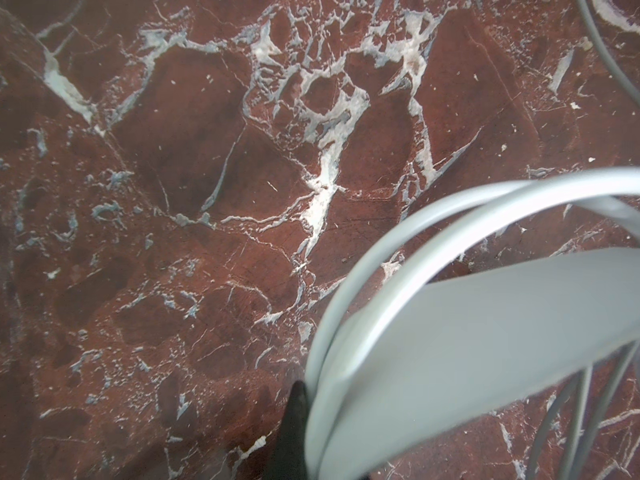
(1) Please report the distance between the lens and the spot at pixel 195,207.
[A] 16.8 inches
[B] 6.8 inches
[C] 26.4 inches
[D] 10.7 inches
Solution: B
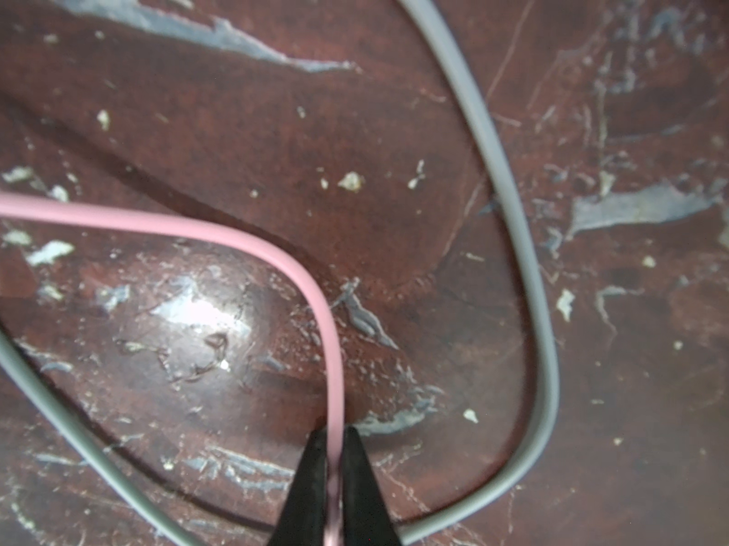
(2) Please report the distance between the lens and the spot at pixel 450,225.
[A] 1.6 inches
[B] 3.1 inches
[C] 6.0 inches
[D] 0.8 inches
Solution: B
